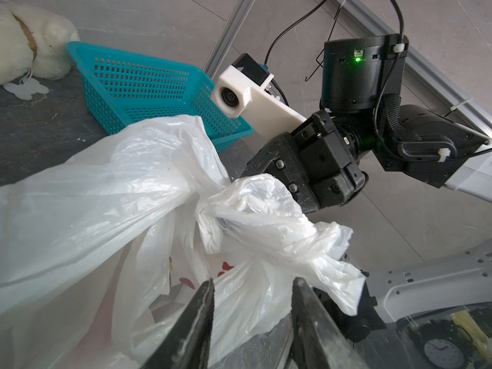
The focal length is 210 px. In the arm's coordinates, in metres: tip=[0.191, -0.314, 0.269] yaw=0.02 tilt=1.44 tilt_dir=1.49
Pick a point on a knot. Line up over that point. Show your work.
Knot: at (211, 224)
Spot straight below the gripper: below the picture
Error right in the picture ≈ -0.022 m
Error up in the picture ≈ 0.038 m
Picture right, in the arm's axes = (cos(yaw), sin(yaw)) = (cos(0.02), sin(0.02)) = (1.000, 0.020)
Picture up, in the arm's axes = (-sin(yaw), cos(yaw)) = (-0.020, 1.000)
Move = error right · picture right + error up · picture up = -0.022 · (1.000, 0.020) + 0.038 · (-0.020, 1.000) = (-0.023, 0.038) m
Target = tip + move = (0.191, -0.314) + (-0.023, 0.038) = (0.168, -0.276) m
Length of the move = √((-0.023)² + 0.038²) = 0.044 m
Already lined up (within 0.02 m)? 0.044 ≥ 0.02, so no
